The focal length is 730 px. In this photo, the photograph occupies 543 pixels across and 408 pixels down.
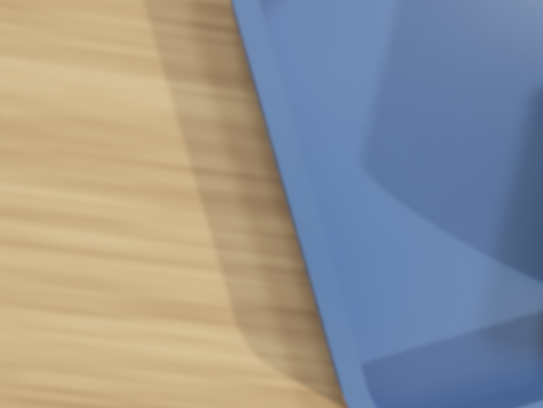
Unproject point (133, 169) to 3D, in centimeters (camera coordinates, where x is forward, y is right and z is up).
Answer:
(19.2, -3.6, 0.9)

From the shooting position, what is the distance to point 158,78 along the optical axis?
0.628 feet

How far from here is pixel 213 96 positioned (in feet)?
0.631

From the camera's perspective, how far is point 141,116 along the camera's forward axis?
0.192 metres

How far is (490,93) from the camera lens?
0.634 feet

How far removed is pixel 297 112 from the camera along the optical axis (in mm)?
191

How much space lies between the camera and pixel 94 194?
0.192 metres

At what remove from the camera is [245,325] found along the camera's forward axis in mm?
197

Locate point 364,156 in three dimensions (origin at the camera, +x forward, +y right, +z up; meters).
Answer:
(0.193, 0.024, 0.012)

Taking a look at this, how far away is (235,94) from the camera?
0.193 m
